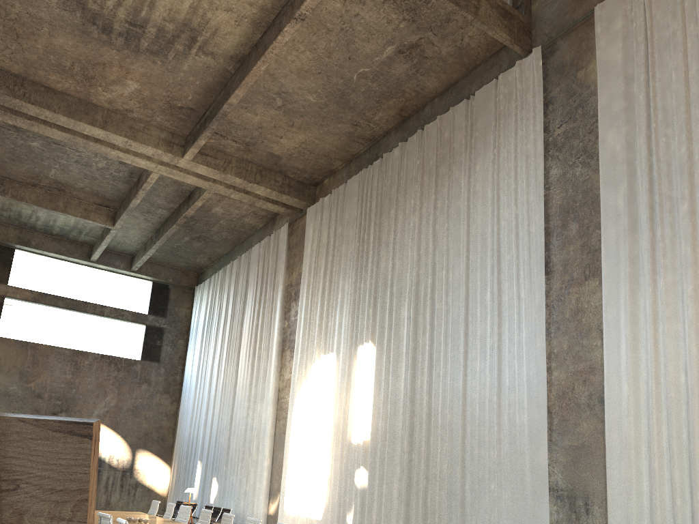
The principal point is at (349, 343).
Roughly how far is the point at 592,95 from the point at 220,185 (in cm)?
951

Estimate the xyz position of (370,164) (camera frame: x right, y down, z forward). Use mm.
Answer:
(486, -4176, 13991)

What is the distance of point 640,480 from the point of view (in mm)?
7021

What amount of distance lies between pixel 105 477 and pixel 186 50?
49.3ft

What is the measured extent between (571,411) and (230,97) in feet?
28.5

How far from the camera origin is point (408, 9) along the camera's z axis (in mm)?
10064

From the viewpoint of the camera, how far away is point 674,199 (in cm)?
734

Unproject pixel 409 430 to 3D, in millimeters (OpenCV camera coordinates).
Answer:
(1059, 1545, 10633)

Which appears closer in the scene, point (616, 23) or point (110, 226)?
point (616, 23)

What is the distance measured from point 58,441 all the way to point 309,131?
13.8 m

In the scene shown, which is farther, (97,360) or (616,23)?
(97,360)

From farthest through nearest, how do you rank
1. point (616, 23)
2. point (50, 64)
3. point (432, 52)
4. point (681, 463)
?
point (50, 64)
point (432, 52)
point (616, 23)
point (681, 463)

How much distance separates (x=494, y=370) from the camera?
30.4 feet

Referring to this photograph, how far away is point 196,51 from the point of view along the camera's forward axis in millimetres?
11404

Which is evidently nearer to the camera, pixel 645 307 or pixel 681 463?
pixel 681 463

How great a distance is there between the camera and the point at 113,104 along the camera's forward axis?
13204 millimetres

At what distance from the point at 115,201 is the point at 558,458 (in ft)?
49.2

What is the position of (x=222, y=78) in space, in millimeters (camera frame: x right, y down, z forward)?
(-2574, -5345, 12127)

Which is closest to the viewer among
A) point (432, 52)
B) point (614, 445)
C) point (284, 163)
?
point (614, 445)

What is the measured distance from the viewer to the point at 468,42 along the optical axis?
10.7 meters

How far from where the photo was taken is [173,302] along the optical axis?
23298mm

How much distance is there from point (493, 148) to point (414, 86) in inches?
109

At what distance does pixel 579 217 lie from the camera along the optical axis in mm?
8639
